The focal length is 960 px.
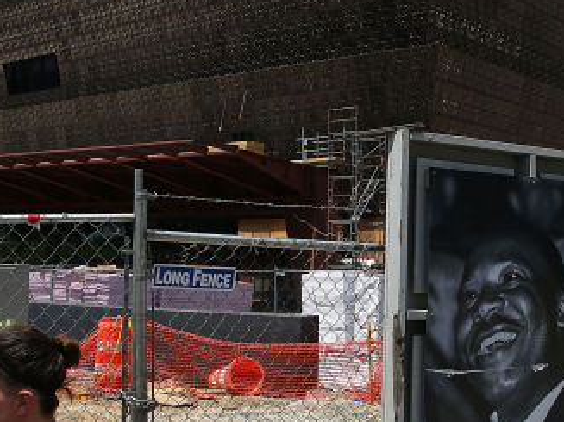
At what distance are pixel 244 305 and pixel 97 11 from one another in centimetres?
2478

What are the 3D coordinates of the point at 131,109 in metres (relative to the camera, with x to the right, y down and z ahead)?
(-6.32, -4.31, 40.89)

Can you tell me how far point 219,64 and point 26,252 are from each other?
10.9 m

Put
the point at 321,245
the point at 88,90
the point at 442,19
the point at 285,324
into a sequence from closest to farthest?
1. the point at 321,245
2. the point at 285,324
3. the point at 442,19
4. the point at 88,90

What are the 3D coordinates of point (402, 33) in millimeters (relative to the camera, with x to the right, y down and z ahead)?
(3971, -5839, 31411)

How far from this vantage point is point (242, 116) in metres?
36.3

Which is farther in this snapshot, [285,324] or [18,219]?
[285,324]

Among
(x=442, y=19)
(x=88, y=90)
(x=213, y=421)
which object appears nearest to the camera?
(x=213, y=421)

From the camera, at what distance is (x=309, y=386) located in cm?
1611

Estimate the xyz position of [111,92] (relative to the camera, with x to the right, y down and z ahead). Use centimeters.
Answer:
(-744, -521, 4232)

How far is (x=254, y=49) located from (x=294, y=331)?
68.5 feet

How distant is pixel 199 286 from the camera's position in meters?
5.05

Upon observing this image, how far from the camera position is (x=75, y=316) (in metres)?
19.2

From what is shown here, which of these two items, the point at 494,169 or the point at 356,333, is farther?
the point at 356,333

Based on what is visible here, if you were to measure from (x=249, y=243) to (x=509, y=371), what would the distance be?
1.50 m

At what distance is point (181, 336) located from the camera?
16.4 m

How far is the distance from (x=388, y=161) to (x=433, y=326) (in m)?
0.81

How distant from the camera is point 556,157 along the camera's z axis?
5325 mm

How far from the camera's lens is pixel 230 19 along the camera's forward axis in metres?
36.8

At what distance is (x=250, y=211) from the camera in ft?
113

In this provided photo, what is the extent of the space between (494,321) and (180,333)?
11.6m

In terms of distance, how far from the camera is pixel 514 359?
4.89 meters

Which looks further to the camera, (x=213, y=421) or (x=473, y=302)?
(x=213, y=421)
